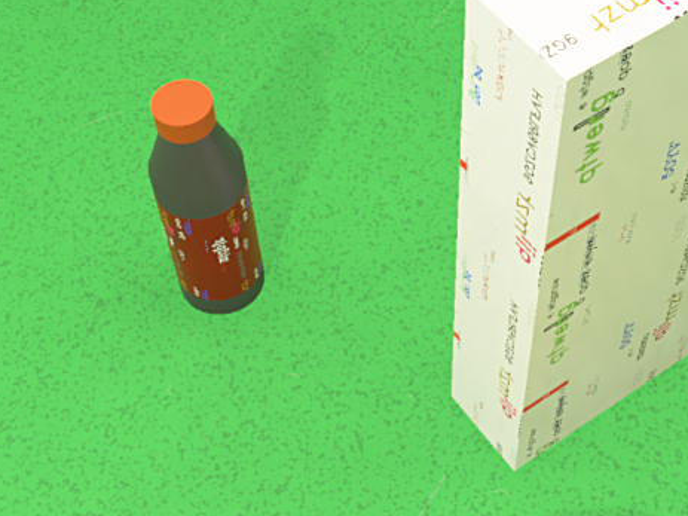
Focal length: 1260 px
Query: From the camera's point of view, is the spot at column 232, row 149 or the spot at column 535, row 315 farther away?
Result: spot at column 232, row 149
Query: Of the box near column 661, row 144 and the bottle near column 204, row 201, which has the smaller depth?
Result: box
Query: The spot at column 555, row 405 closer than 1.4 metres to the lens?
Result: Yes.
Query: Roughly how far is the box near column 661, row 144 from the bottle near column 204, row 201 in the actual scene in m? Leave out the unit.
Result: 0.244
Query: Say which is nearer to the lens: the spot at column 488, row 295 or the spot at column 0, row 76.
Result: spot at column 488, row 295
